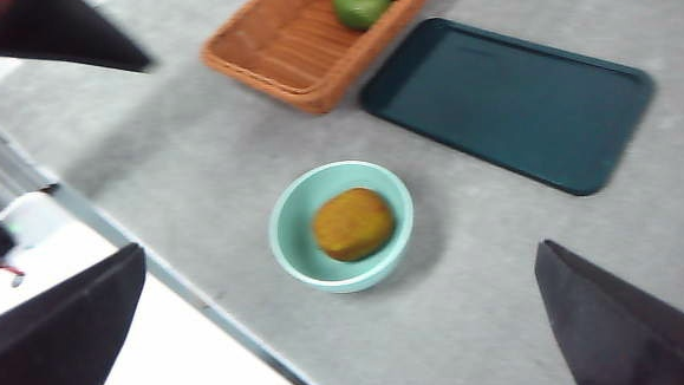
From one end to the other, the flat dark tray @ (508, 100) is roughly 0.270 m.
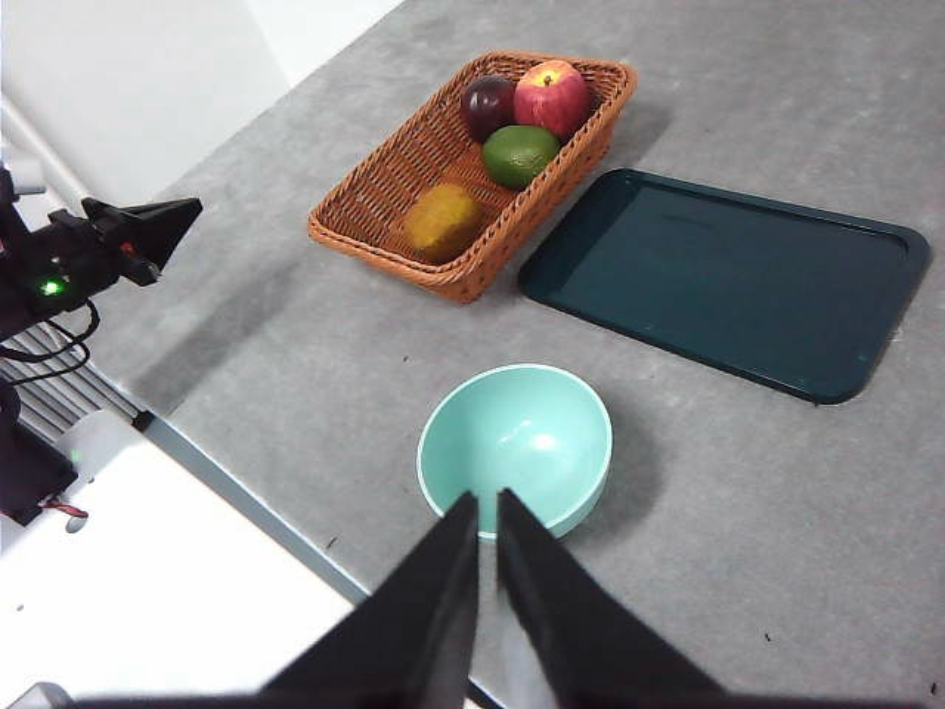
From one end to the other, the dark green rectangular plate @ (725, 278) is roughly 0.274 m.
